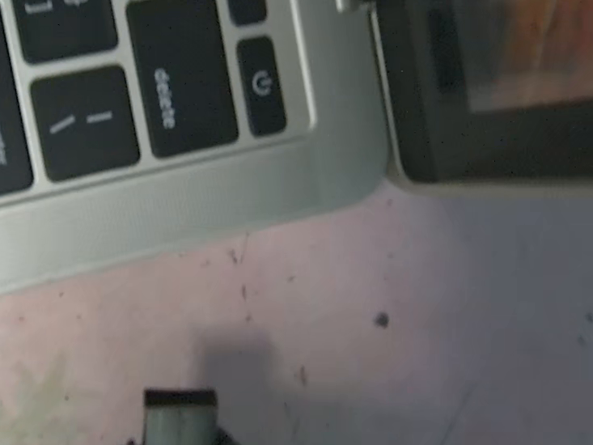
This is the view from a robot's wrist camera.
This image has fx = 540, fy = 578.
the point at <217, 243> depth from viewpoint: 0.11 m.
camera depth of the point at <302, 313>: 0.12 m.
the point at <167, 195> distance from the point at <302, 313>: 0.04 m.
